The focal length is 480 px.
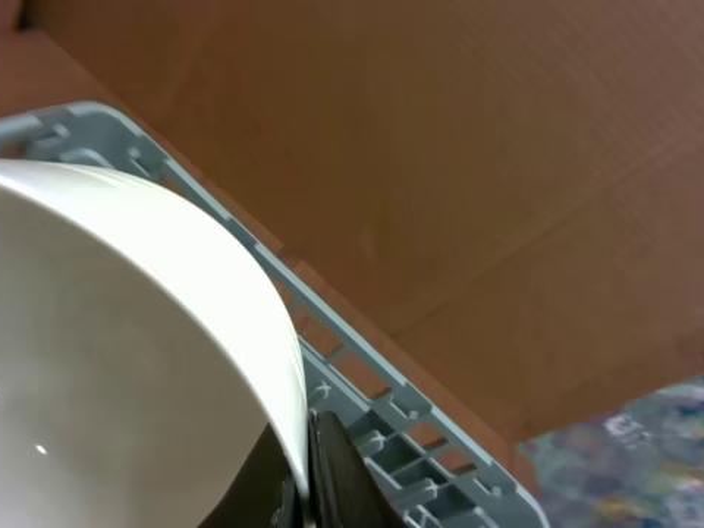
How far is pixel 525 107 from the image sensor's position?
421mm

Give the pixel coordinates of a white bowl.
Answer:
(59, 323)

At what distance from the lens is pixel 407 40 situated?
418mm

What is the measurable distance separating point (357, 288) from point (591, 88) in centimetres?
29.7

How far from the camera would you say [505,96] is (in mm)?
421

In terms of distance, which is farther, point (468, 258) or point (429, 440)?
point (468, 258)

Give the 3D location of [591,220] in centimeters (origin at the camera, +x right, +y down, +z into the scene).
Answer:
(21.7, -3.9, 45.5)

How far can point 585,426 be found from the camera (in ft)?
1.888

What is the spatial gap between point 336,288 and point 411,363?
12.8 centimetres

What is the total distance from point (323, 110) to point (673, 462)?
549mm

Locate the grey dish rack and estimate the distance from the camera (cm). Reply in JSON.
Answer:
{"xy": [404, 426], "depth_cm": 39.2}

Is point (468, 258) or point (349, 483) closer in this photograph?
point (349, 483)

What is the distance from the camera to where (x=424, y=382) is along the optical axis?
1.893ft

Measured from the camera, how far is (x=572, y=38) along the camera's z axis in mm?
389

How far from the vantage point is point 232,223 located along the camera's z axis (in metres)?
0.359

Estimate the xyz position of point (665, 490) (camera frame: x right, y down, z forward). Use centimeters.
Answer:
(36.4, 26.5, 59.3)

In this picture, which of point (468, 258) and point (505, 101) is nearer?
point (505, 101)

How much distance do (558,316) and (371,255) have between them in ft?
0.657

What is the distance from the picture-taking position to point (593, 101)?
1.337 feet
